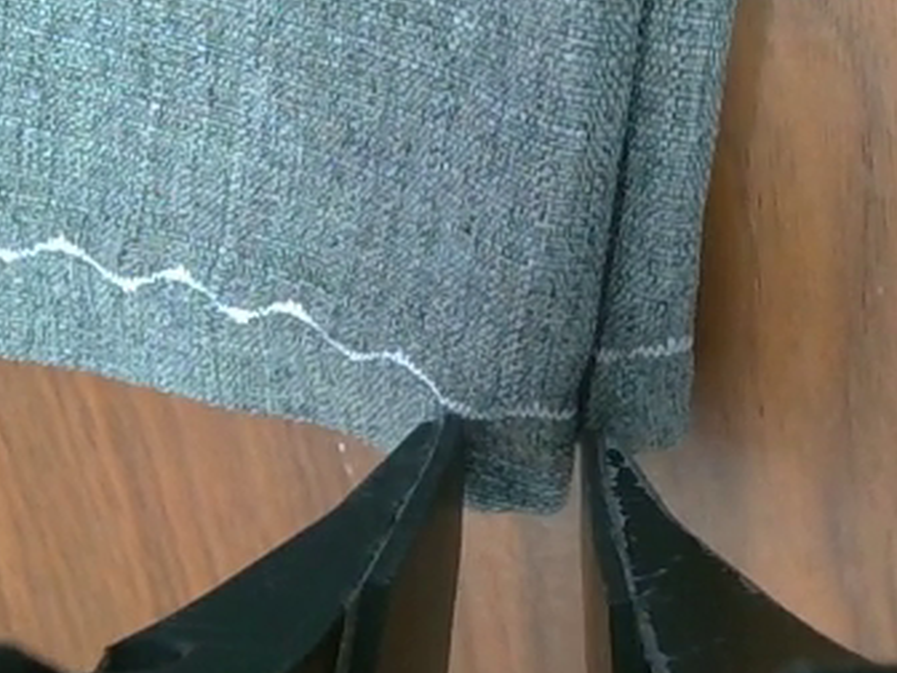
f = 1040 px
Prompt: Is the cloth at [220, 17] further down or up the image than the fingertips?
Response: up

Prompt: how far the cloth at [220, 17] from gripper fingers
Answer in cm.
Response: 8

